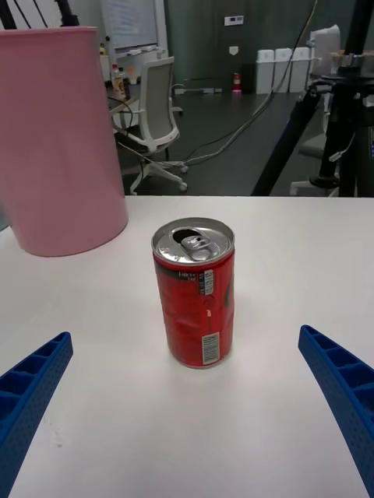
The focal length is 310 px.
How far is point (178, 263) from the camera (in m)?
0.176
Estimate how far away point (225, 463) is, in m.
0.179
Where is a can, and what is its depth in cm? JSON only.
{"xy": [194, 292], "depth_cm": 18.5}
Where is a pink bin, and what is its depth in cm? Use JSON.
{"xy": [60, 141], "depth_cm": 29.8}
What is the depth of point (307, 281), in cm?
30.1
